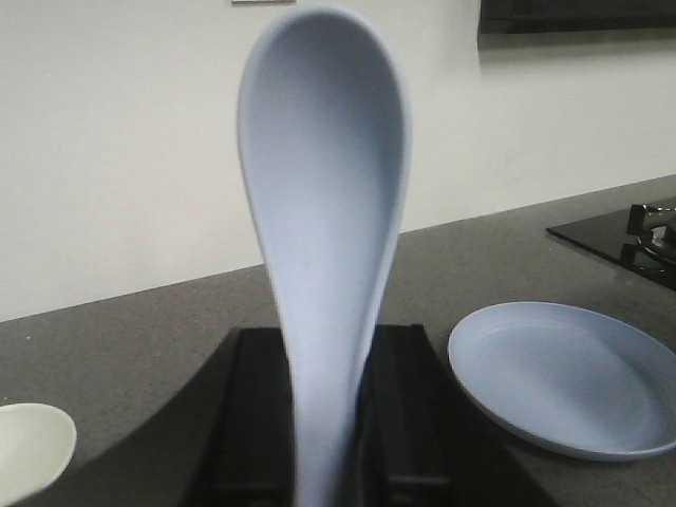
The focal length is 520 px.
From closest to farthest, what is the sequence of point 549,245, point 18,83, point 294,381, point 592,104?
point 294,381
point 18,83
point 549,245
point 592,104

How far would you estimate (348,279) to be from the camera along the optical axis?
0.367 feet

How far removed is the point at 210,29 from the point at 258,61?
57.9 centimetres

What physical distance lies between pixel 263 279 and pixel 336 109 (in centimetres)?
62.4

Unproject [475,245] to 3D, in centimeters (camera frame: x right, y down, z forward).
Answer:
(23.3, 2.2, 81.5)

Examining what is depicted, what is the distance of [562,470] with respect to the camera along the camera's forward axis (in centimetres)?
42.6

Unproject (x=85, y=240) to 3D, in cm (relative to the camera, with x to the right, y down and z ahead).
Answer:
(-29.9, 1.1, 65.1)

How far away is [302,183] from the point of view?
0.391 feet

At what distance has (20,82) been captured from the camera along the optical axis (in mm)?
564

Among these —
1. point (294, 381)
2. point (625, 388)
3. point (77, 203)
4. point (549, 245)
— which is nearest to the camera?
point (294, 381)

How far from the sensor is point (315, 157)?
0.119m

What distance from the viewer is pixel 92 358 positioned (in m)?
0.573

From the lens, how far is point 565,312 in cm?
59.4

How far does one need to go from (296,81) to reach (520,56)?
83.1cm

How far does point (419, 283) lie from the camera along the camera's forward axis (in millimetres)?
707

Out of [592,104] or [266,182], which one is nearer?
[266,182]

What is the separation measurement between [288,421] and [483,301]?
2.026 ft

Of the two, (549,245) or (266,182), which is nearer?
(266,182)

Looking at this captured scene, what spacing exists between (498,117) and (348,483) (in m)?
0.849

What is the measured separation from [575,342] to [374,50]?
548 millimetres

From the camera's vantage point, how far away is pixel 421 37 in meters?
0.754

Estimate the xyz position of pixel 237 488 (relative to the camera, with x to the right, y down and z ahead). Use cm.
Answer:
(-1.2, 3.5, 7.1)

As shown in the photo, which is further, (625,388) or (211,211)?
(211,211)
